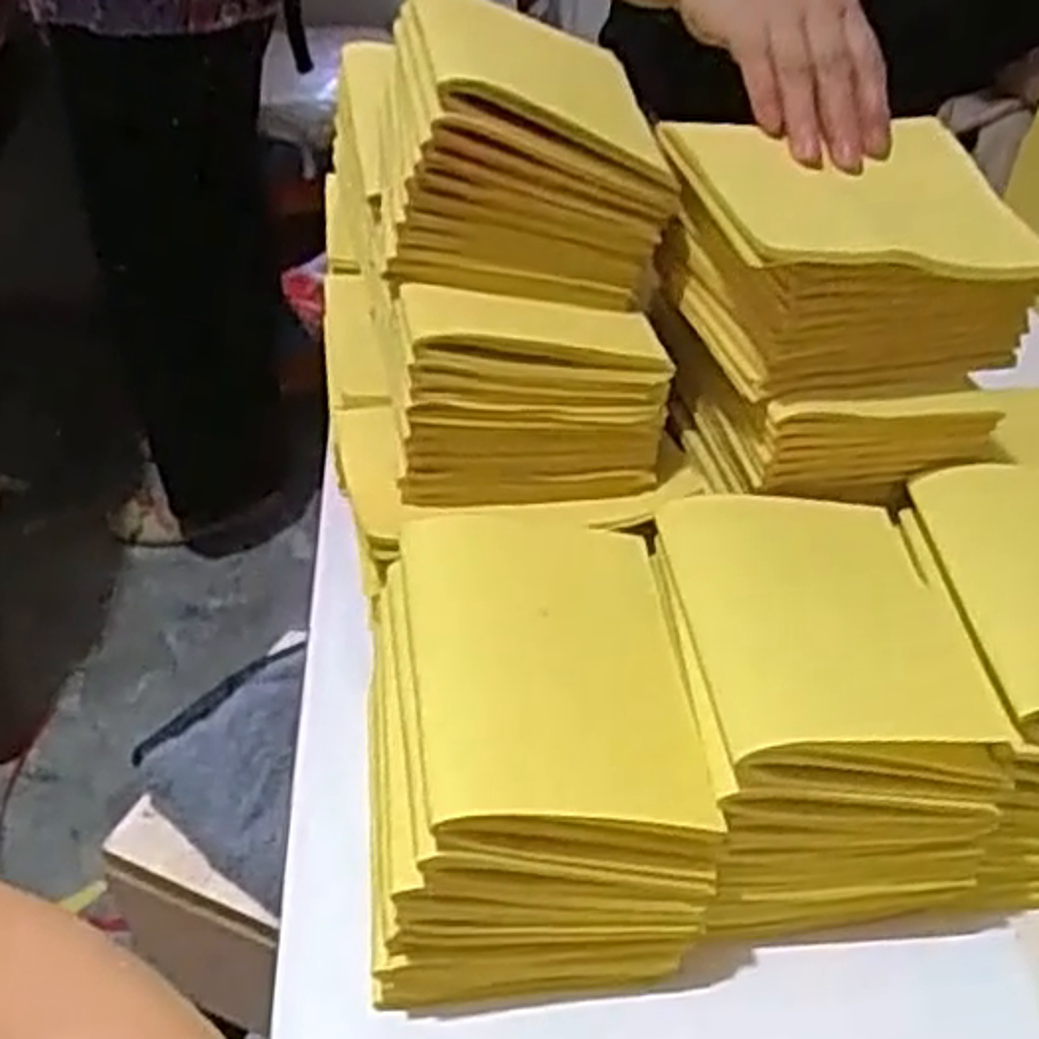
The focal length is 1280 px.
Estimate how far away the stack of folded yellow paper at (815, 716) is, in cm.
55.3
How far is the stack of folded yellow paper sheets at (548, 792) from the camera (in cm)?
53.4
